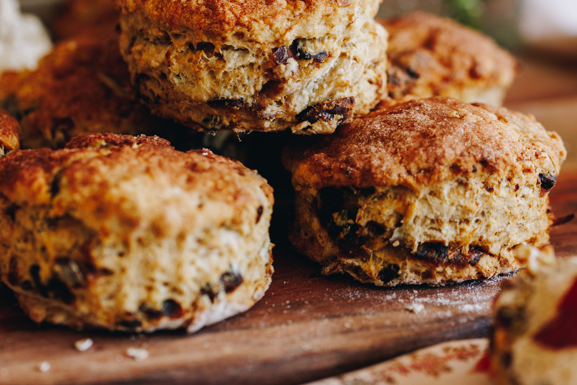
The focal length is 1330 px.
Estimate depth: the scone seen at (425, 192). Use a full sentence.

From the viewpoint of this photo, the scone seen at (425, 192) is 0.306 metres away.

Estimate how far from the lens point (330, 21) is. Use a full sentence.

The photo places point (330, 21) at a depth of 0.314 metres.

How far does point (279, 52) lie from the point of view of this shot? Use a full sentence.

From where the picture was taken, point (279, 52) is about 0.311 metres away.

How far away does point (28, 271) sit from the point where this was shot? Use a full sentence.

The z-distance from the camera to point (28, 271) is 0.292 metres.

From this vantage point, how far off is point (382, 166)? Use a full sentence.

Relative to the camera, point (382, 166) sits at a depth of 0.306 metres.

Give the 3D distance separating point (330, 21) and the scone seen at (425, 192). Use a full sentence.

As the crow flies, point (330, 21) to the scone seen at (425, 192) is 0.046 metres.

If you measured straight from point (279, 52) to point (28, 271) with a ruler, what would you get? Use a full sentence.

The Euclidean distance from point (279, 52) to point (28, 271) measures 0.075 metres.

